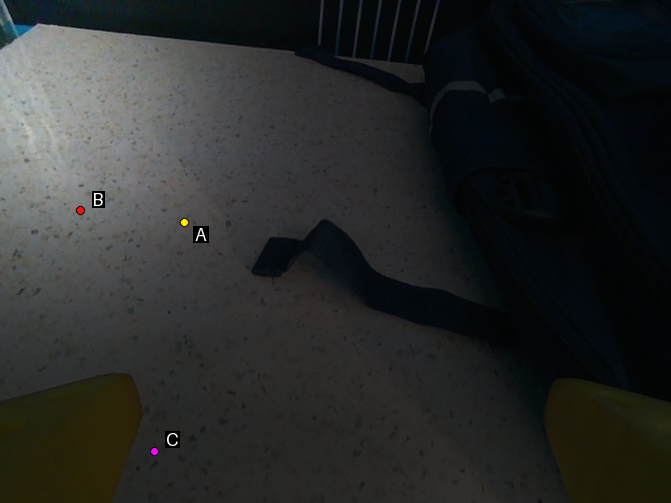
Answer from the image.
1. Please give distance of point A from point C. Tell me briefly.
Roughly 12.1 centimeters in a straight line.
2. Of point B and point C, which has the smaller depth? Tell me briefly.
Point C, I think.
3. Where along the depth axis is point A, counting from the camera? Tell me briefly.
It's about 22.8 centimeters away.
